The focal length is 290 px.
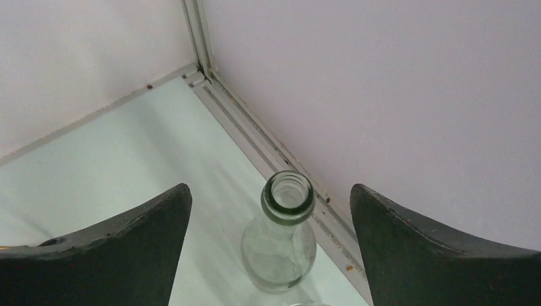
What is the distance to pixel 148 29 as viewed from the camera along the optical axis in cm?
52.0

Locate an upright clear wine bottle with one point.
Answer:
(279, 245)

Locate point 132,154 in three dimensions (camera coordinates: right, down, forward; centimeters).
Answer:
(-24.5, 0.3, 50.9)

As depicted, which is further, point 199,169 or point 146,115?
point 146,115

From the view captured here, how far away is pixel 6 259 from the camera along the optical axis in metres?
0.048

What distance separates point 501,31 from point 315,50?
0.611 feet

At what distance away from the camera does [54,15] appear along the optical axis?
41.4 cm

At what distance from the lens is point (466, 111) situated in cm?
22.6

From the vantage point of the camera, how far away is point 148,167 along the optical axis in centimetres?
49.8

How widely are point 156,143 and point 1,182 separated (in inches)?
10.11

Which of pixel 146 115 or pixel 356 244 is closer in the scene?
pixel 356 244

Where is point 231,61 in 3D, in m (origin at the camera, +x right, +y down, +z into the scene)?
(-0.076, -0.176, 0.551)

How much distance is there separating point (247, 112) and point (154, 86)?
0.670ft

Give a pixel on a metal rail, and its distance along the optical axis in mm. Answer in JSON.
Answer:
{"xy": [265, 144], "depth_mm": 562}

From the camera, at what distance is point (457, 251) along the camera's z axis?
0.064m

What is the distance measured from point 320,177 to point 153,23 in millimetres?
408

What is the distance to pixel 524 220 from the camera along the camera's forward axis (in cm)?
23.4

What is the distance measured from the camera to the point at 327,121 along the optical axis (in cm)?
39.7

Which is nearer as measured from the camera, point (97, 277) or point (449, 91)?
point (97, 277)
